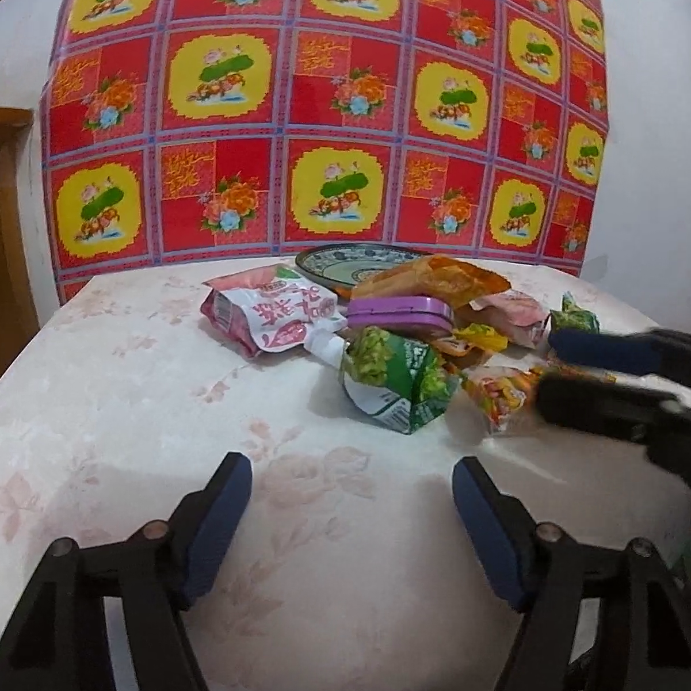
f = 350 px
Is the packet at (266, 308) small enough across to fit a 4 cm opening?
no
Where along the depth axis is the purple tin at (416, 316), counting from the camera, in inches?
Around 6.9 in.
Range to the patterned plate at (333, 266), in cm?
About 35.0 cm from the camera.
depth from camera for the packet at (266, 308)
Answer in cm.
About 18.4 cm from the camera.
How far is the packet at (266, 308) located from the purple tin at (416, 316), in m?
They're about 0.079 m apart.
